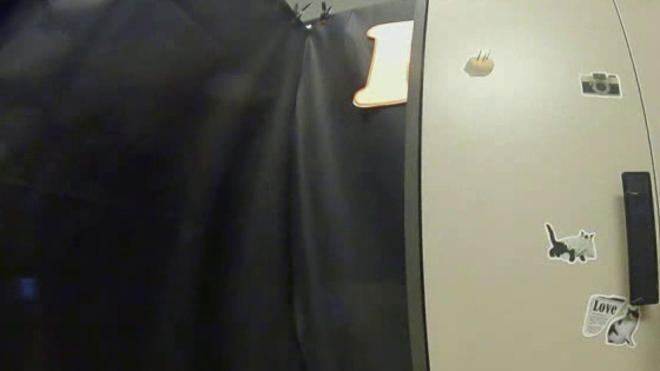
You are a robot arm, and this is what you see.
The camera's distance to the point at x=185, y=370 is greater than its distance to the point at x=563, y=333 by 30.2 cm.
The distance from the point at x=397, y=141 to the point at x=444, y=114 is 50.0 cm.
A string stretched from the point at x=185, y=370 to the point at x=441, y=257 would measure 54.1 cm.
As far as I can tell, the point at x=441, y=257 is 35.9 cm from the camera.
Looking through the camera, the point at x=444, y=114 is about 39.5 cm away.
